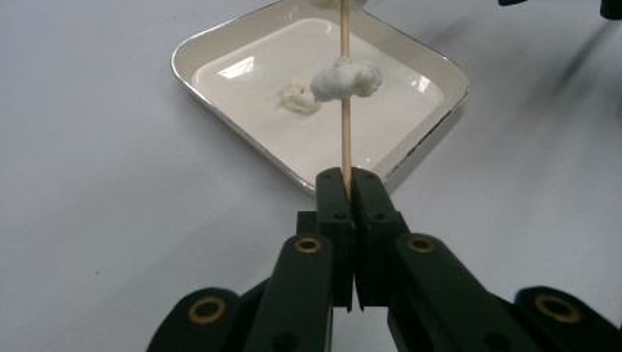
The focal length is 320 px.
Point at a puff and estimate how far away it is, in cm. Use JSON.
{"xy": [352, 78], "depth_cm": 8.3}
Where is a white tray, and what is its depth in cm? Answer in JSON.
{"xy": [238, 62], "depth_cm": 21.8}
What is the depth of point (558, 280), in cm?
15.6
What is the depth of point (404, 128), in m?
0.20
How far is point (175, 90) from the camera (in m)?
0.20
